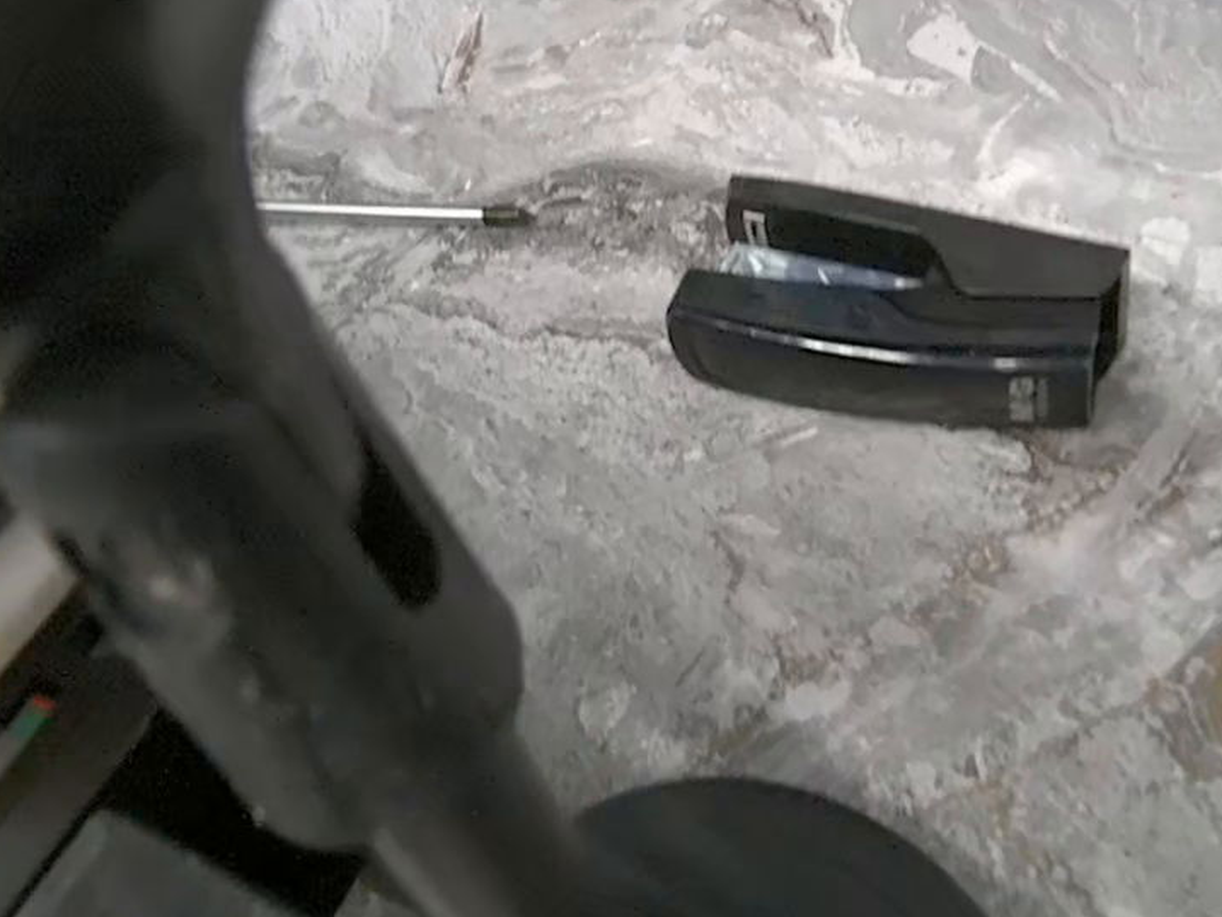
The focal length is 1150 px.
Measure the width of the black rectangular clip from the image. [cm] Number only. 4.9
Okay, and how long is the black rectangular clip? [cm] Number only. 10.2
